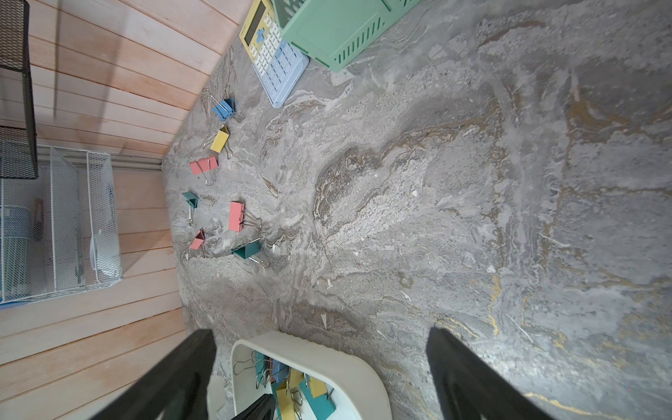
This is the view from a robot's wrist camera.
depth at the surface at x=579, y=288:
16.4 centimetres
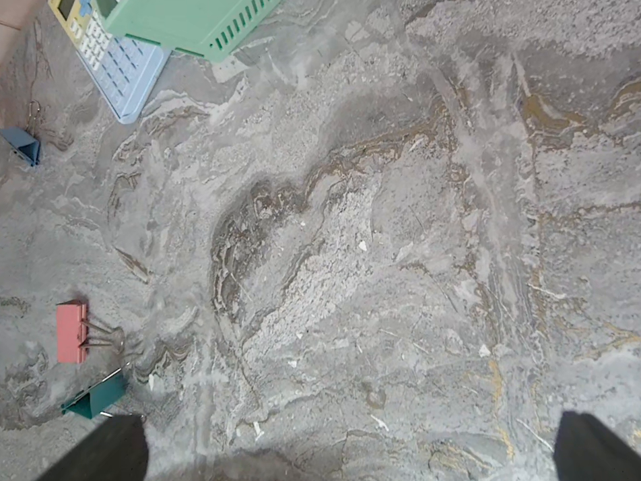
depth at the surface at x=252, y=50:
31.4 centimetres
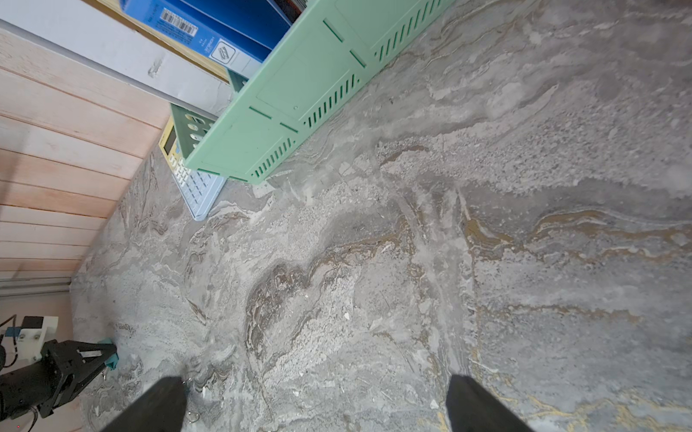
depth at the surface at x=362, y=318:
24.6 centimetres
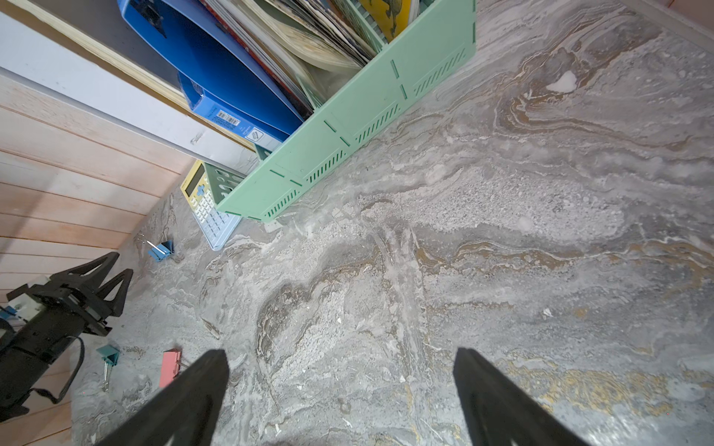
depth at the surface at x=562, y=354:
20.3 centimetres
